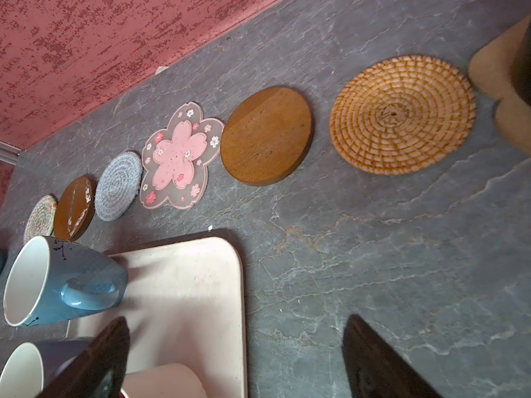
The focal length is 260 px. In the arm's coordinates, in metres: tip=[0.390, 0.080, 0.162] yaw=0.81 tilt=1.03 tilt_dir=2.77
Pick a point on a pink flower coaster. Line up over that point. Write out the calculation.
Pink flower coaster: at (183, 147)
Going straight down, the gripper lands at: (335, 329)
Offset right in the image ≈ -0.167 m
Offset up in the image ≈ 0.208 m
Image right, in the arm's axes = (cos(yaw), sin(yaw)) = (cos(0.81), sin(0.81)) = (0.689, 0.724)
Image up, in the arm's axes = (-sin(yaw), cos(yaw)) = (-0.724, 0.689)
Move = offset right × image right + offset up × image up = -0.167 × (0.689, 0.724) + 0.208 × (-0.724, 0.689) = (-0.266, 0.022) m
Goal = tip + move = (0.390, 0.080) + (-0.266, 0.022) = (0.124, 0.102) m
Length of the move = √((-0.266)² + 0.022²) = 0.267 m
Lined up before the move (within 0.02 m)? 0.267 ≥ 0.02, so no
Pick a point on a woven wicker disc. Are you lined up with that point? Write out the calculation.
Woven wicker disc: at (403, 113)
Going straight down, the gripper lands at: (335, 329)
Offset right in the image ≈ 0.084 m
Offset up in the image ≈ 0.156 m
Image right, in the arm's axes = (cos(yaw), sin(yaw)) = (cos(0.81), sin(0.81)) = (0.689, 0.724)
Image up, in the arm's axes = (-sin(yaw), cos(yaw)) = (-0.724, 0.689)
Move = offset right × image right + offset up × image up = 0.084 × (0.689, 0.724) + 0.156 × (-0.724, 0.689) = (-0.055, 0.168) m
Goal = tip + move = (0.390, 0.080) + (-0.055, 0.168) = (0.335, 0.248) m
Length of the move = √((-0.055)² + 0.168²) = 0.177 m
Lined up (within 0.02 m)? 0.177 ≥ 0.02, so no
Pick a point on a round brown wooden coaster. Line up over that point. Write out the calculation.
Round brown wooden coaster: at (266, 137)
Going straight down, the gripper lands at: (335, 329)
Offset right in the image ≈ -0.039 m
Offset up in the image ≈ 0.173 m
Image right, in the arm's axes = (cos(yaw), sin(yaw)) = (cos(0.81), sin(0.81)) = (0.689, 0.724)
Image up, in the arm's axes = (-sin(yaw), cos(yaw)) = (-0.724, 0.689)
Move = offset right × image right + offset up × image up = -0.039 × (0.689, 0.724) + 0.173 × (-0.724, 0.689) = (-0.152, 0.091) m
Goal = tip + move = (0.390, 0.080) + (-0.152, 0.091) = (0.238, 0.171) m
Length of the move = √((-0.152)² + 0.091²) = 0.177 m
Lined up before the move (within 0.02 m)? 0.177 ≥ 0.02, so no
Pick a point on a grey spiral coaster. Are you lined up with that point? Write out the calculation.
Grey spiral coaster: at (115, 193)
Going straight down, the gripper lands at: (335, 329)
Offset right in the image ≈ -0.299 m
Offset up in the image ≈ 0.172 m
Image right, in the arm's axes = (cos(yaw), sin(yaw)) = (cos(0.81), sin(0.81)) = (0.689, 0.724)
Image up, in the arm's axes = (-sin(yaw), cos(yaw)) = (-0.724, 0.689)
Move = offset right × image right + offset up × image up = -0.299 × (0.689, 0.724) + 0.172 × (-0.724, 0.689) = (-0.331, -0.098) m
Goal = tip + move = (0.390, 0.080) + (-0.331, -0.098) = (0.059, -0.018) m
Length of the move = √((-0.331)² + (-0.098)²) = 0.345 m
Lined up (within 0.02 m)? 0.345 ≥ 0.02, so no
